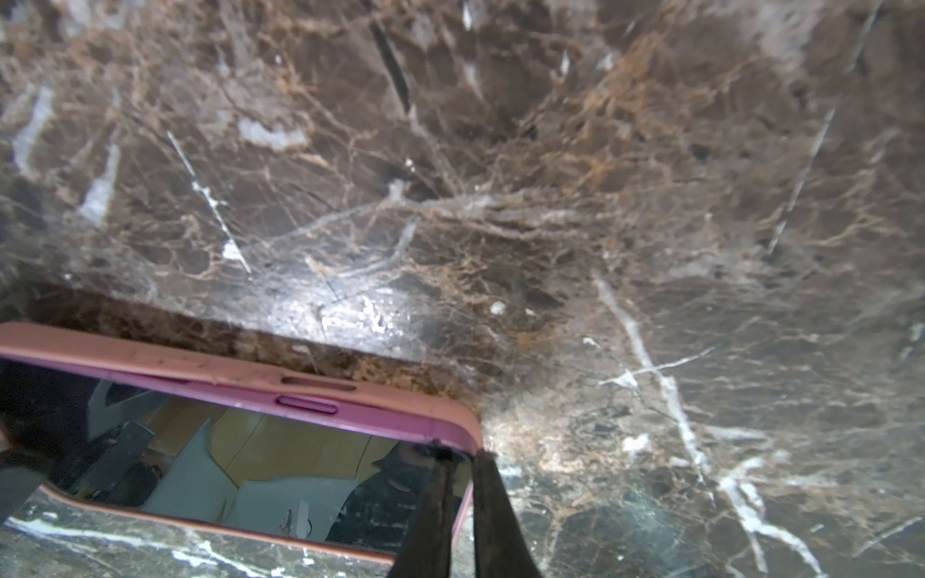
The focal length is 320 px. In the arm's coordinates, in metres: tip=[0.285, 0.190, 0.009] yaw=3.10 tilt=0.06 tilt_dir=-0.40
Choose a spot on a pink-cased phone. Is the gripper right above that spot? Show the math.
Pink-cased phone: at (358, 406)
Going straight down, the gripper lands at: (461, 425)
Gap right in the picture ≈ -0.029 m
Gap up in the picture ≈ 0.018 m
Picture right, in the arm's axes = (cos(yaw), sin(yaw)) = (cos(3.10), sin(3.10)) = (-0.999, 0.042)
Picture up, in the arm's axes = (-sin(yaw), cos(yaw)) = (-0.042, -0.999)
Move = gap right * picture right + gap up * picture up = -0.029 * (-0.999, 0.042) + 0.018 * (-0.042, -0.999) = (0.028, -0.019) m
New position = tip + move = (0.285, 0.190) + (0.028, -0.019) = (0.313, 0.171) m
Distance to move = sqrt(0.028^2 + (-0.019)^2) = 0.034 m
Lined up (within 0.02 m)? 0.034 >= 0.02, so no
